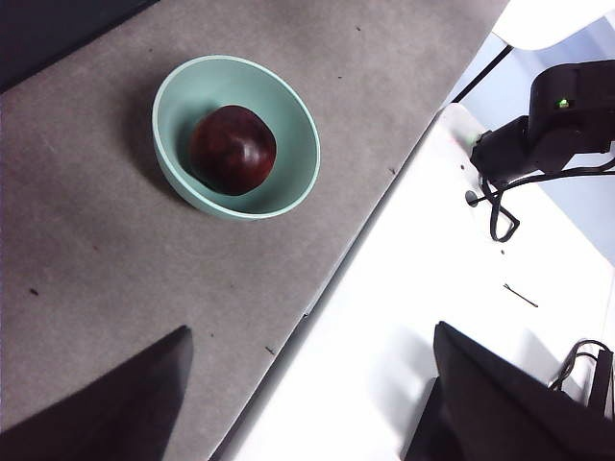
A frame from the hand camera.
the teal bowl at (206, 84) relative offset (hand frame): 8.1 centimetres left, 6.0 centimetres up and 23.6 centimetres forward
